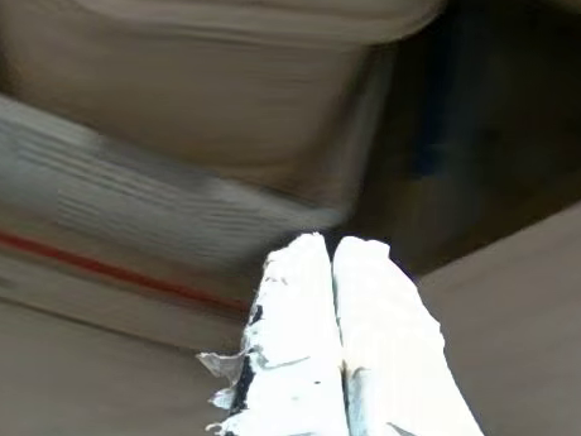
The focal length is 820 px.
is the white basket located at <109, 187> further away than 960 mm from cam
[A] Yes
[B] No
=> [B]
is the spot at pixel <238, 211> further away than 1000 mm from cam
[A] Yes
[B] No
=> [B]
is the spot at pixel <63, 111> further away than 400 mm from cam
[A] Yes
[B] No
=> [A]
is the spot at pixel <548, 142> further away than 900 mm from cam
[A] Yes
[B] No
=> [B]
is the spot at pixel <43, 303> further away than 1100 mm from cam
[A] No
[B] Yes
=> [A]
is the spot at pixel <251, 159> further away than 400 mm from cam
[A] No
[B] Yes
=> [B]
